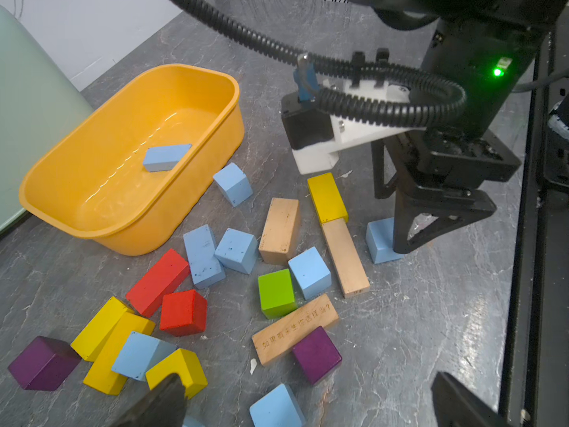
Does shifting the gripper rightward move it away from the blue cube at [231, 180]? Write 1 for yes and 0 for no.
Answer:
1
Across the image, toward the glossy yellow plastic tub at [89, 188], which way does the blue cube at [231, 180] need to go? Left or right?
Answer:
left
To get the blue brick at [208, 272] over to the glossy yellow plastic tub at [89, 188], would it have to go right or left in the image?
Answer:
left
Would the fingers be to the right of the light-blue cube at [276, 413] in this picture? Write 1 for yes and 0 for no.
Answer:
1
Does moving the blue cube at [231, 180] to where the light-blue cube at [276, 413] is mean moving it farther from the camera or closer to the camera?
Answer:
closer
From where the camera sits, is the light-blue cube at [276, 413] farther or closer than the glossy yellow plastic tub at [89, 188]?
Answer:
closer
